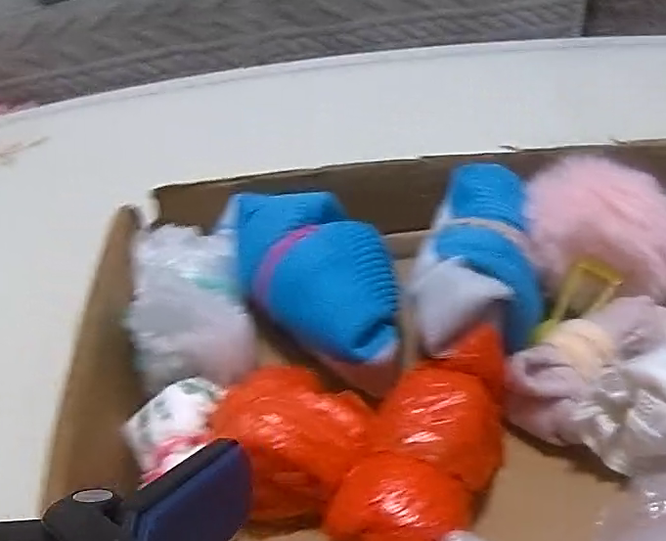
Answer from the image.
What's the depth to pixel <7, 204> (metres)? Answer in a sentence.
It's roughly 0.416 m from the lens.

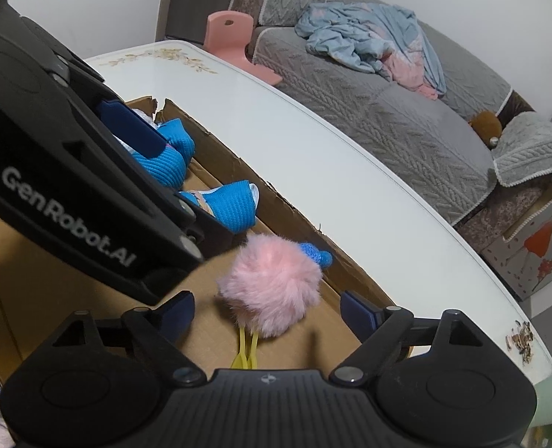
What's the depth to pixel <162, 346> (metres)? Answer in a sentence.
It's roughly 0.067 m from the lens.

